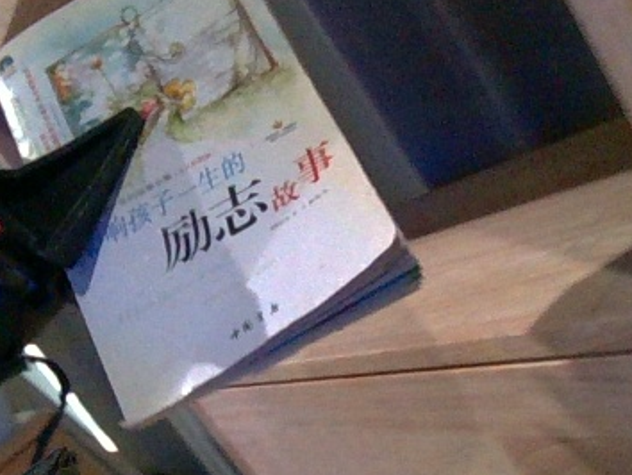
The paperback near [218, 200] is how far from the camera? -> approx. 0.294 m
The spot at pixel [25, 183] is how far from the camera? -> approx. 0.300 m
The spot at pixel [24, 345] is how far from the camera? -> approx. 0.306 m
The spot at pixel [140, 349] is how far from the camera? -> approx. 0.283 m
